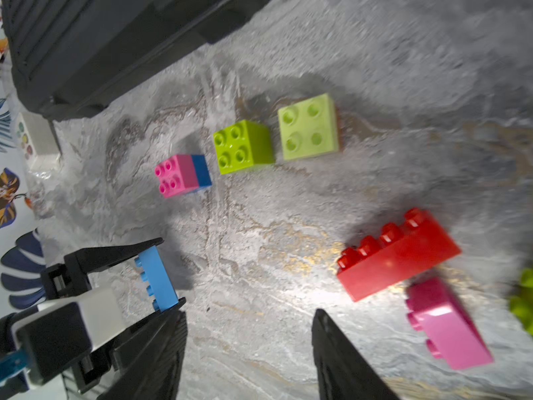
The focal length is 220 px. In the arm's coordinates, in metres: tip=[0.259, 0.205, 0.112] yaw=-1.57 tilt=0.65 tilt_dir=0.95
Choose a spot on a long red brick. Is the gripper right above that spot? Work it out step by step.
Long red brick: at (397, 254)
Spot straight below the gripper: (318, 251)
Offset right in the picture ≈ 0.053 m
Offset up in the picture ≈ 0.017 m
Picture right, in the arm's axes = (cos(yaw), sin(yaw)) = (cos(-1.57), sin(-1.57)) = (0.001, -1.000)
Picture up, in the arm's axes = (-sin(yaw), cos(yaw)) = (1.000, 0.001)
Move = offset right · picture right + offset up · picture up = 0.053 · (0.001, -1.000) + 0.017 · (1.000, 0.001) = (0.017, -0.053) m
Target = tip + move = (0.259, 0.205) + (0.017, -0.053) = (0.276, 0.152) m
Distance to move = √(0.017² + (-0.053)²) = 0.056 m
Lined up (within 0.02 m)? 0.056 ≥ 0.02, so no
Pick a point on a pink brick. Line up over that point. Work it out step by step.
Pink brick: at (449, 329)
Spot straight below the gripper: (318, 251)
Offset right in the picture ≈ 0.078 m
Offset up in the picture ≈ -0.017 m
Picture right, in the arm's axes = (cos(yaw), sin(yaw)) = (cos(-1.57), sin(-1.57)) = (0.001, -1.000)
Picture up, in the arm's axes = (-sin(yaw), cos(yaw)) = (1.000, 0.001)
Move = offset right · picture right + offset up · picture up = 0.078 · (0.001, -1.000) + (-0.017) · (1.000, 0.001) = (-0.017, -0.078) m
Target = tip + move = (0.259, 0.205) + (-0.017, -0.078) = (0.242, 0.127) m
Distance to move = √((-0.017)² + (-0.078)²) = 0.080 m
Lined up already (within 0.02 m)? 0.080 ≥ 0.02, so no
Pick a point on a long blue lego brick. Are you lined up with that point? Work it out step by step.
Long blue lego brick: at (156, 278)
Spot straight below the gripper: (318, 251)
Offset right in the picture ≈ -0.165 m
Offset up in the picture ≈ -0.050 m
Picture right, in the arm's axes = (cos(yaw), sin(yaw)) = (cos(-1.57), sin(-1.57)) = (0.001, -1.000)
Picture up, in the arm's axes = (-sin(yaw), cos(yaw)) = (1.000, 0.001)
Move = offset right · picture right + offset up · picture up = -0.165 · (0.001, -1.000) + (-0.050) · (1.000, 0.001) = (-0.050, 0.165) m
Target = tip + move = (0.259, 0.205) + (-0.050, 0.165) = (0.209, 0.370) m
Distance to move = √((-0.050)² + 0.165²) = 0.172 m
Lined up (within 0.02 m)? 0.172 ≥ 0.02, so no
